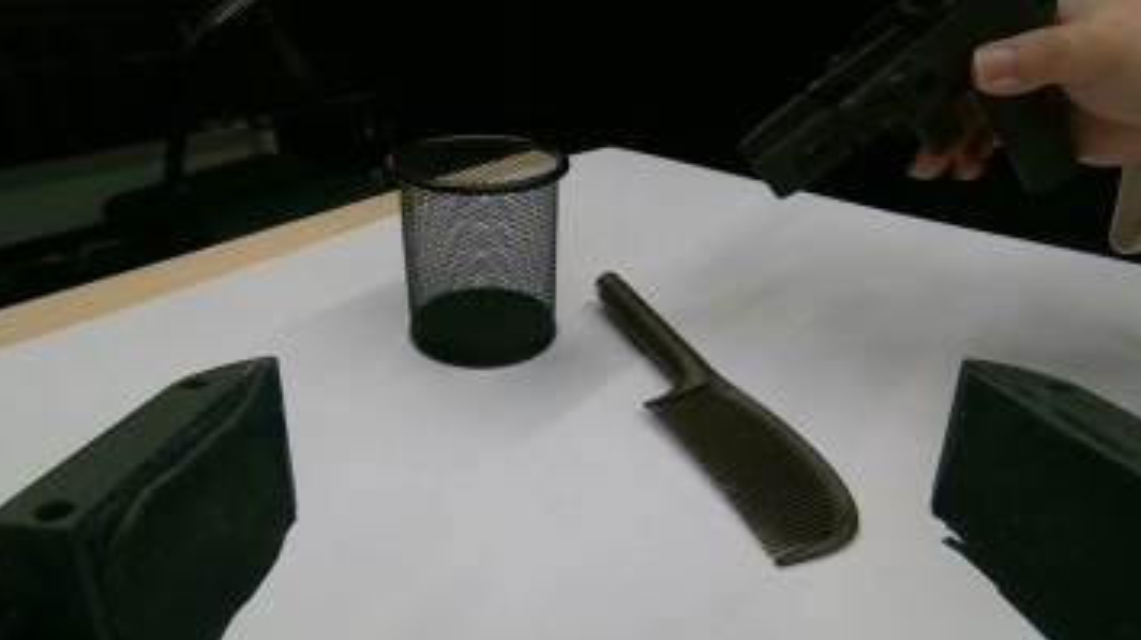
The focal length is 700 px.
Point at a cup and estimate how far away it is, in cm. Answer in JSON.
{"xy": [448, 188], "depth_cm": 31.2}
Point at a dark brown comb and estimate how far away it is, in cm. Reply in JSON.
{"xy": [779, 480], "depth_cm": 29.5}
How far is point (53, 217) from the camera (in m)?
1.456
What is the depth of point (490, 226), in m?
0.326
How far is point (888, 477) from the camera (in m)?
0.308
